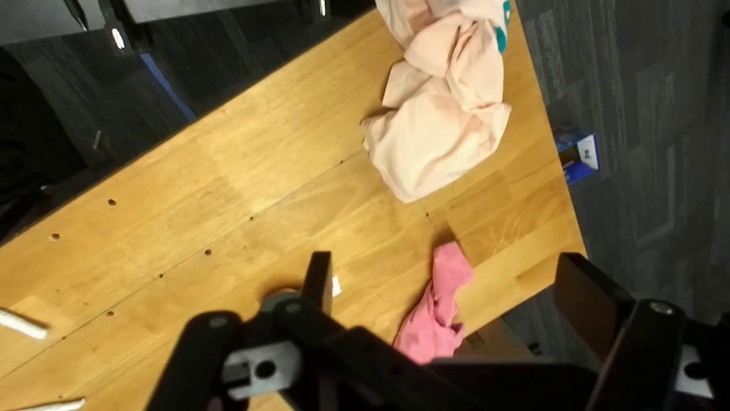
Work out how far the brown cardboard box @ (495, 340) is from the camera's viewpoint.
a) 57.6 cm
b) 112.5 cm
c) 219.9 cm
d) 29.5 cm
b) 112.5 cm
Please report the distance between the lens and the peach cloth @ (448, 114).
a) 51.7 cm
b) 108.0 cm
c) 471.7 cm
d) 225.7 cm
a) 51.7 cm
